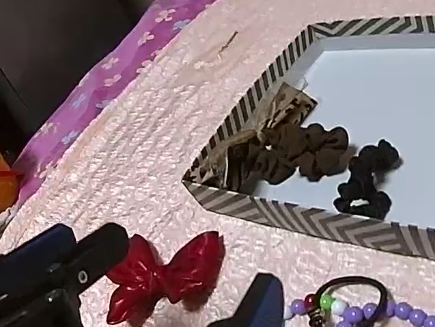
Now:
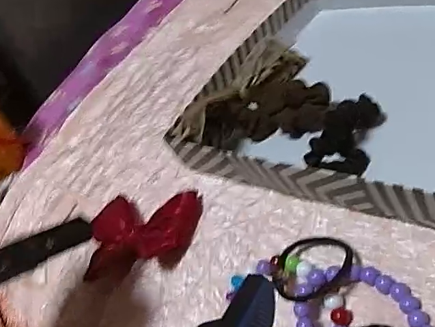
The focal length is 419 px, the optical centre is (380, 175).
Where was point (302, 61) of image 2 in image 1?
[312, 104]
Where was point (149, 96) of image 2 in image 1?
[151, 133]
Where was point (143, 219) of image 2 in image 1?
[163, 259]
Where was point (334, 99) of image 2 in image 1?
[353, 143]
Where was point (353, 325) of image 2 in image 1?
out of view
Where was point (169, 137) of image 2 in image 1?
[186, 178]
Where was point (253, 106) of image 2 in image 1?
[268, 148]
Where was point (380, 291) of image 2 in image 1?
[414, 324]
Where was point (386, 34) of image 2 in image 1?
[392, 77]
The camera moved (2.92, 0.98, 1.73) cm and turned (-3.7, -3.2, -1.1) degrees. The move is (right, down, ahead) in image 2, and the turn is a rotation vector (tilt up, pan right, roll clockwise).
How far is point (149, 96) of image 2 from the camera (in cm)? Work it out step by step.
Match in image 1: (151, 133)
Lens distortion: too large to triangulate
Depth by eye ≈ 43.4 cm
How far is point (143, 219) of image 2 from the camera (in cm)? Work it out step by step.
Match in image 1: (163, 259)
Lens distortion: too large to triangulate
Depth by eye ≈ 29.2 cm
